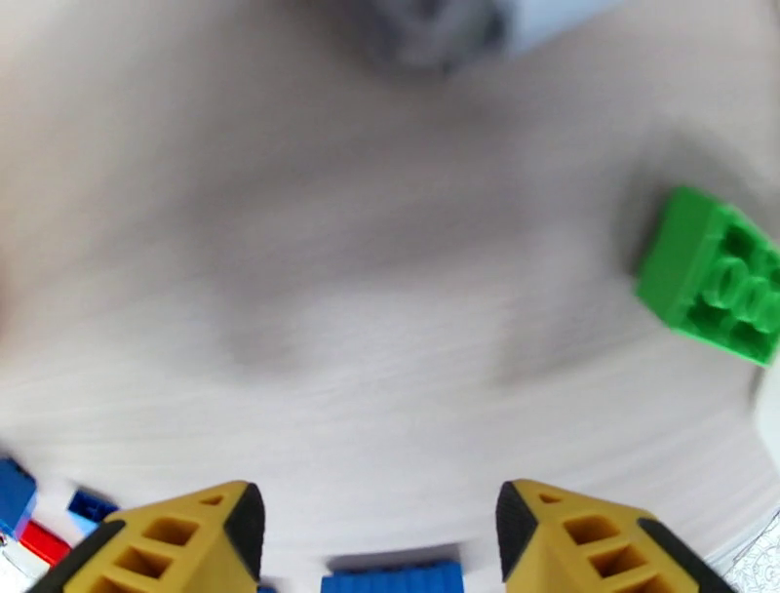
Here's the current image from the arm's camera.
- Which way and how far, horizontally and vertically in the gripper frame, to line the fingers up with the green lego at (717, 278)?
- 73 millimeters right / 58 millimeters up.
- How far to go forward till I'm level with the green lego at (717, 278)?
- 6 millimeters.
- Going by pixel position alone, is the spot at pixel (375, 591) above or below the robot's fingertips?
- Below.
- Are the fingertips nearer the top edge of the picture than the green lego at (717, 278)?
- No.
